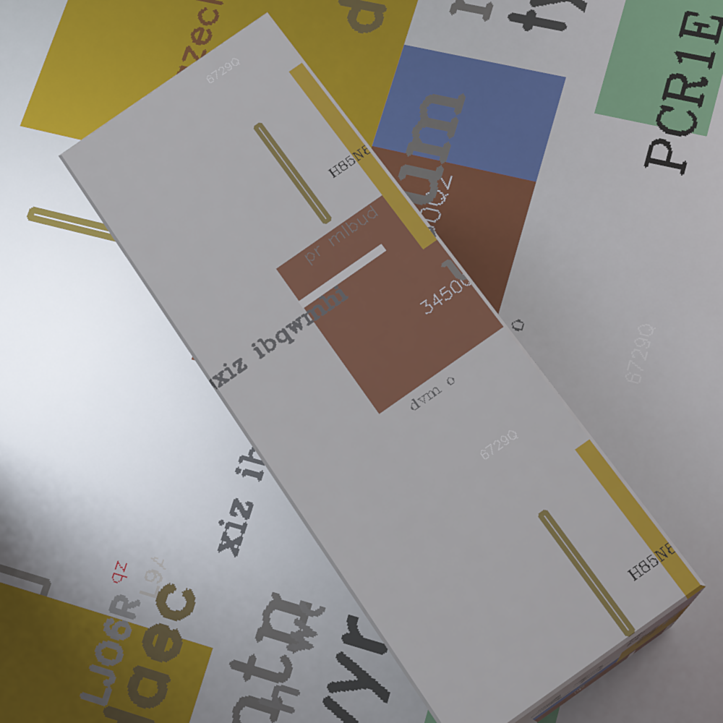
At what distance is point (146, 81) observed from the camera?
44.4cm

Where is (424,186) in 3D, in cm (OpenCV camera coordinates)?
(1.9, -5.4, 42.0)

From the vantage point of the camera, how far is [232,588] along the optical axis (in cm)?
39.5

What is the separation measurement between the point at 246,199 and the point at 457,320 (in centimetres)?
5.7

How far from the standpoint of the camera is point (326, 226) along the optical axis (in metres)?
0.308

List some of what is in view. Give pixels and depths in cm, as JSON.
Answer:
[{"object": "box", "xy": [381, 387], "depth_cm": 29.6}]

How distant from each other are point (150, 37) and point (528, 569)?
0.809 feet

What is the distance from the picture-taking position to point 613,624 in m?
0.276

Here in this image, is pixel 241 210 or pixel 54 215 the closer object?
pixel 241 210

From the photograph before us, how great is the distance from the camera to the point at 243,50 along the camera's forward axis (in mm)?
324

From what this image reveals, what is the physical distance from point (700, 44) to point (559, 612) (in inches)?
8.44

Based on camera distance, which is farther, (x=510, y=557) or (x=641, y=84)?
(x=641, y=84)

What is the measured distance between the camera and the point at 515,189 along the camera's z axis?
0.415 metres

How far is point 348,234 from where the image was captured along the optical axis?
30.7 cm

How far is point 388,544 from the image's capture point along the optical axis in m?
0.287

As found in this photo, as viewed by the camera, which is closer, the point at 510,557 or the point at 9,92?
the point at 510,557

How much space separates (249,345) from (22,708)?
15.6 cm

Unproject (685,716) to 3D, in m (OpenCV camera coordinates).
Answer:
(0.087, 0.096, 0.367)
